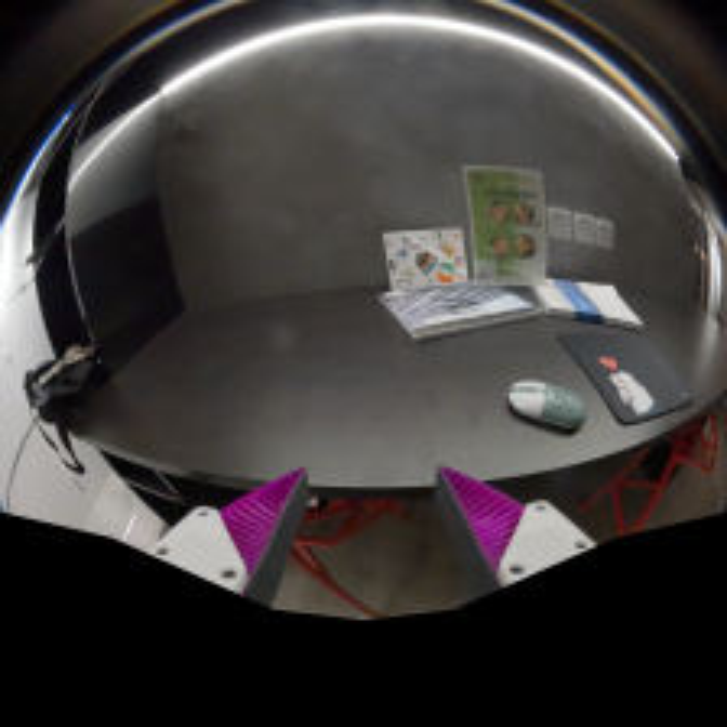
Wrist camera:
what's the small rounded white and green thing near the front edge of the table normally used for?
controlling a computer cursor
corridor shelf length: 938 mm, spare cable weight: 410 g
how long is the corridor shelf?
the corridor shelf is 938 mm long.
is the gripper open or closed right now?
open
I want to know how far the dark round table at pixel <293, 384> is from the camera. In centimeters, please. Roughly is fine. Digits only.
41
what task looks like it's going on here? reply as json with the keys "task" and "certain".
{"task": "gripper facing a table with a mouse and mouse pad, maybe about to move the mouse", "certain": false}
